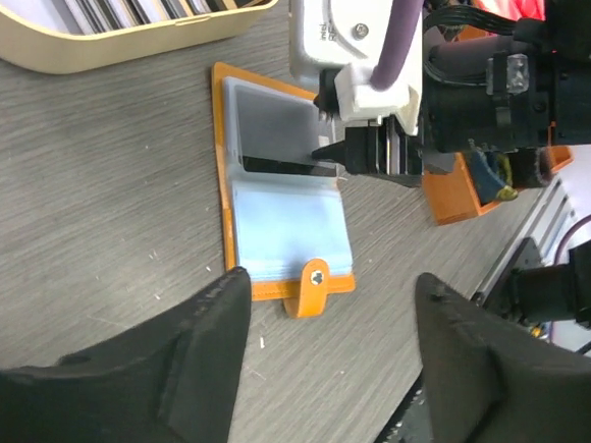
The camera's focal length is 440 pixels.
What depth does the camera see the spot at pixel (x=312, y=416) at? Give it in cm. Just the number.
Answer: 28.8
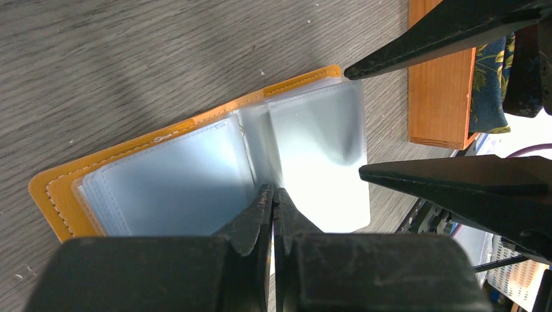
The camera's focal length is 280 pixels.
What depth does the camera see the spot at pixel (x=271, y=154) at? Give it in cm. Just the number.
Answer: 14.0
